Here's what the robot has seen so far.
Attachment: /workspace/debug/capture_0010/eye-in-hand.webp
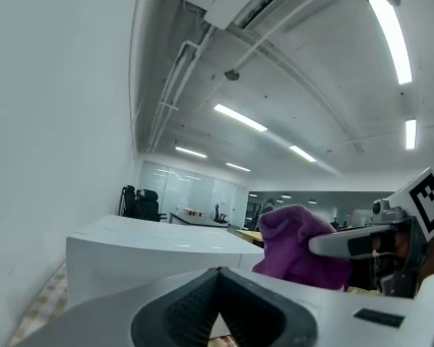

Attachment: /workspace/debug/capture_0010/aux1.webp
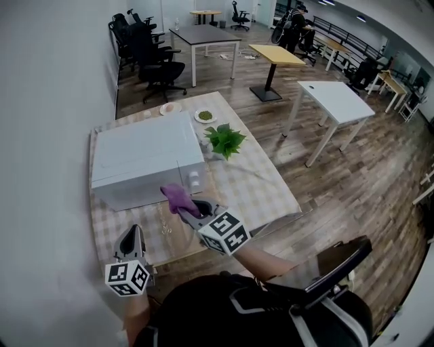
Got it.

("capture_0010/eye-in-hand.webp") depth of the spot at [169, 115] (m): 3.126
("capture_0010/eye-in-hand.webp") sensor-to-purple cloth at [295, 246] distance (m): 0.171
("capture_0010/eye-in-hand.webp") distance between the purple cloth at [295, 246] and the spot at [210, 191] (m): 5.626
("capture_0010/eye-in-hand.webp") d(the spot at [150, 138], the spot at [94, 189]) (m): 3.421
